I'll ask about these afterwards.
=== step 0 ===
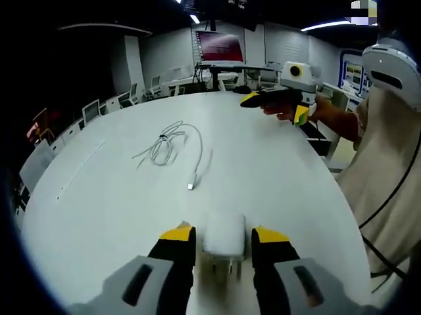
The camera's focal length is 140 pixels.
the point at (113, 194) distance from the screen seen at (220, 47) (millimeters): 899
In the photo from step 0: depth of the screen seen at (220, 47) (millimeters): 631
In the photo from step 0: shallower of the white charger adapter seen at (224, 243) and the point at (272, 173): white charger adapter seen at (224, 243)
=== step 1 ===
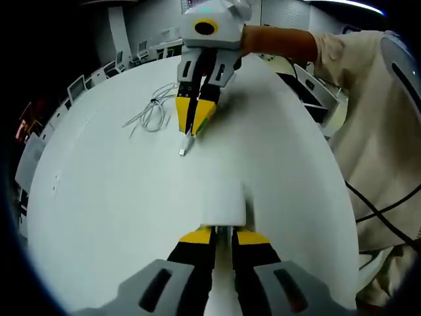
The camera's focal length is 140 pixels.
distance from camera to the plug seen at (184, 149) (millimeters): 180
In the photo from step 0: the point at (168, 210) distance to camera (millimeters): 158
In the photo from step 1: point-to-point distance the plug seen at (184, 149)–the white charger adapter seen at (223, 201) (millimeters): 101
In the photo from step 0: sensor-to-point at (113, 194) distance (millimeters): 176
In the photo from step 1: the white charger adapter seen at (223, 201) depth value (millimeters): 106
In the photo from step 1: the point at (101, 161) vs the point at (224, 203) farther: point at (101, 161)
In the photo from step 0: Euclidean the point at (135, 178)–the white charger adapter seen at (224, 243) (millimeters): 191
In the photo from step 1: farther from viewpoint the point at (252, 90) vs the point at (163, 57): point at (163, 57)
